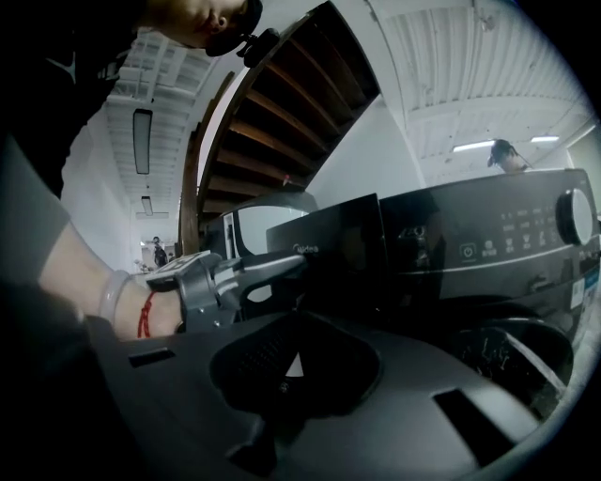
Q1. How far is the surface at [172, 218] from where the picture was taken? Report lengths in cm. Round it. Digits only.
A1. 375

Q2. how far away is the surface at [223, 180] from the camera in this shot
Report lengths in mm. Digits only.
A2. 1236

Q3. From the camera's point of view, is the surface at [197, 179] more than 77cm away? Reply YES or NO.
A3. YES.

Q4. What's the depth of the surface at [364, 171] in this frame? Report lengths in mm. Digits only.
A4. 1473

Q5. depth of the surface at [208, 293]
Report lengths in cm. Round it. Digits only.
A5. 11

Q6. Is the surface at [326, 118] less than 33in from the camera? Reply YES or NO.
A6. NO.

